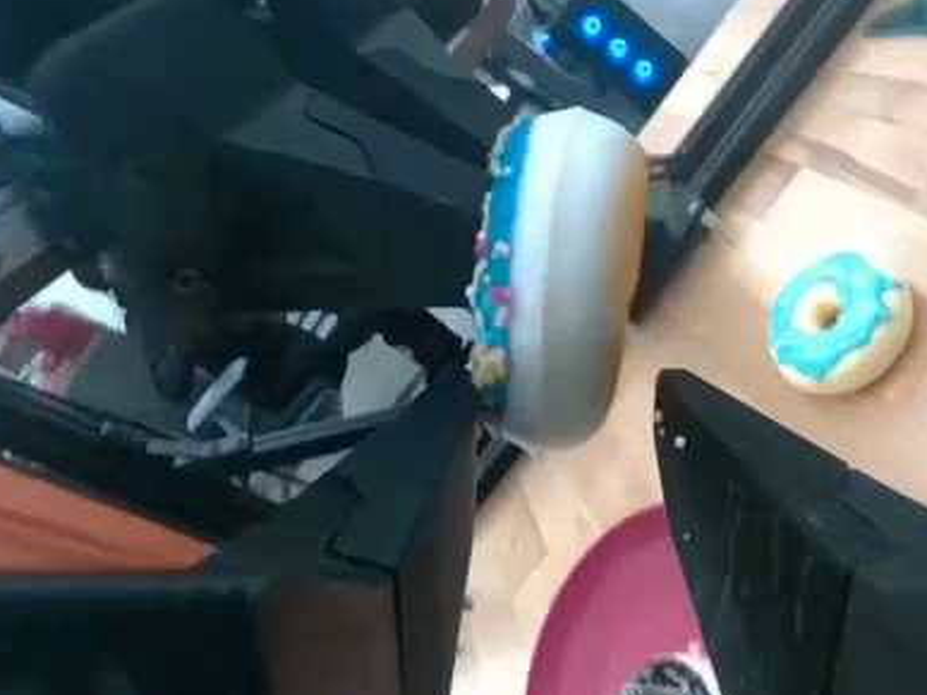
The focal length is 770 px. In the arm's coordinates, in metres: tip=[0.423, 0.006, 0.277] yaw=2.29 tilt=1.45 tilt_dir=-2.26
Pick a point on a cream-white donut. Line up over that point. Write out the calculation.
Cream-white donut: at (561, 240)
Going straight down, the gripper lands at: (582, 403)
Gap right in the image ≈ 0.018 m, after correcting for the viewing angle (in raw pixels, the point is left of the landing spot)
Gap up in the image ≈ 0.003 m
Image right, in the arm's axes = (cos(yaw), sin(yaw)) = (cos(2.29), sin(2.29)) = (-0.659, 0.752)
Image up, in the arm's axes = (-sin(yaw), cos(yaw)) = (-0.752, -0.659)
Move = gap right × image right + gap up × image up = 0.018 × (-0.659, 0.752) + 0.003 × (-0.752, -0.659) = (-0.014, 0.012) m
Goal = tip + move = (0.423, 0.006) + (-0.014, 0.012) = (0.409, 0.018) m
Distance to move = √((-0.014)² + 0.012²) = 0.018 m
Already lined up (within 0.02 m)? 0.018 < 0.02, so yes
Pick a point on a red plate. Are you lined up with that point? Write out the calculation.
Red plate: at (619, 621)
Going straight down, the gripper lands at: (582, 403)
Gap right in the image ≈ -0.248 m, after correcting for the viewing angle (in raw pixels, the point is right of the landing spot)
Gap up in the image ≈ 0.197 m, after correcting for the viewing angle (in raw pixels, the point is below the landing spot)
Image right, in the arm's axes = (cos(yaw), sin(yaw)) = (cos(2.29), sin(2.29)) = (-0.659, 0.752)
Image up, in the arm's axes = (-sin(yaw), cos(yaw)) = (-0.752, -0.659)
Move = gap right × image right + gap up × image up = -0.248 × (-0.659, 0.752) + 0.197 × (-0.752, -0.659) = (0.015, -0.316) m
Goal = tip + move = (0.423, 0.006) + (0.015, -0.316) = (0.438, -0.310) m
Distance to move = √(0.015² + (-0.316)²) = 0.316 m
Lined up (within 0.02 m)? 0.316 ≥ 0.02, so no
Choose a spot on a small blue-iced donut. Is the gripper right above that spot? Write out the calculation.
Small blue-iced donut: at (841, 312)
Going straight down, the gripper lands at: (582, 403)
Gap right in the image ≈ -0.032 m, after correcting for the viewing angle (in raw pixels, the point is right of the landing spot)
Gap up in the image ≈ 0.262 m
Image right, in the arm's axes = (cos(yaw), sin(yaw)) = (cos(2.29), sin(2.29)) = (-0.659, 0.752)
Image up, in the arm's axes = (-sin(yaw), cos(yaw)) = (-0.752, -0.659)
Move = gap right × image right + gap up × image up = -0.032 × (-0.659, 0.752) + 0.262 × (-0.752, -0.659) = (-0.176, -0.197) m
Goal = tip + move = (0.423, 0.006) + (-0.176, -0.197) = (0.247, -0.191) m
Distance to move = √((-0.176)² + (-0.197)²) = 0.264 m
Lined up (within 0.02 m)? 0.264 ≥ 0.02, so no
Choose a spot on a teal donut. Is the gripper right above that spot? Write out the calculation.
Teal donut: at (810, 351)
Going straight down, the gripper lands at: (582, 403)
Gap right in the image ≈ -0.057 m, after correcting for the viewing angle (in raw pixels, the point is right of the landing spot)
Gap up in the image ≈ 0.255 m
Image right, in the arm's axes = (cos(yaw), sin(yaw)) = (cos(2.29), sin(2.29)) = (-0.659, 0.752)
Image up, in the arm's axes = (-sin(yaw), cos(yaw)) = (-0.752, -0.659)
Move = gap right × image right + gap up × image up = -0.057 × (-0.659, 0.752) + 0.255 × (-0.752, -0.659) = (-0.154, -0.211) m
Goal = tip + move = (0.423, 0.006) + (-0.154, -0.211) = (0.269, -0.205) m
Distance to move = √((-0.154)² + (-0.211)²) = 0.261 m
Lined up (within 0.02 m)? 0.261 ≥ 0.02, so no
